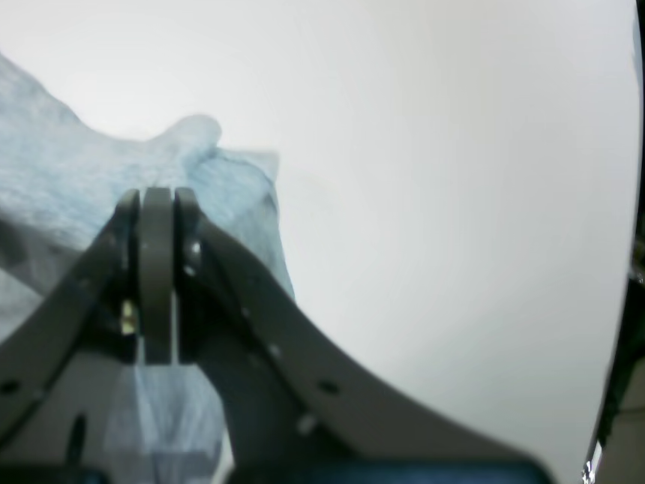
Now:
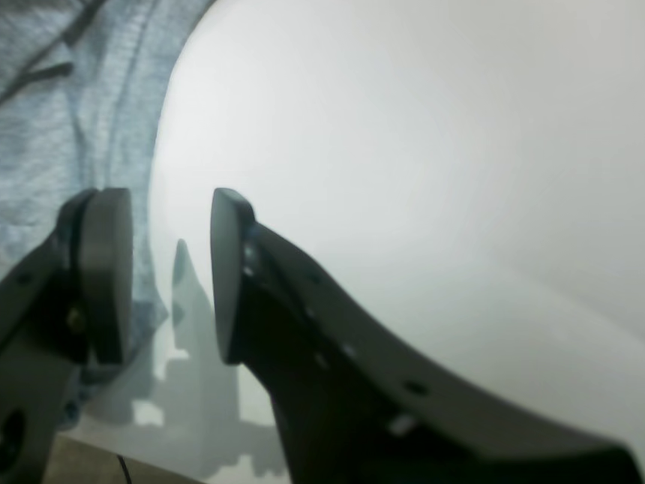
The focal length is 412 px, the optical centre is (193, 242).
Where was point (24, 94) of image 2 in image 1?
out of view
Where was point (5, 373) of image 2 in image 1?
on the gripper
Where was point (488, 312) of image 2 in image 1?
out of view
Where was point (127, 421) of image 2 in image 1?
out of view
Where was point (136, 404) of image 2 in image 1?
out of view
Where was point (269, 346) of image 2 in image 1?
on the gripper
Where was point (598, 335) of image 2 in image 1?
out of view
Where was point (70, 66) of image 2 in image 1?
out of view
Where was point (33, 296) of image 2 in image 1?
on the gripper
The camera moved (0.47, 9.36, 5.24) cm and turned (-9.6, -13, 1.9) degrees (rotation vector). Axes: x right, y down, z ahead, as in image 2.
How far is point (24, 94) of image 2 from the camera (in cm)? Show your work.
In image 1: out of view, so can't triangulate
Estimated depth ≈ 16.0 cm
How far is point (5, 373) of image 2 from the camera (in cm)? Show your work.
In image 1: it moves with the camera, so can't triangulate
Estimated depth ≈ 6.5 cm
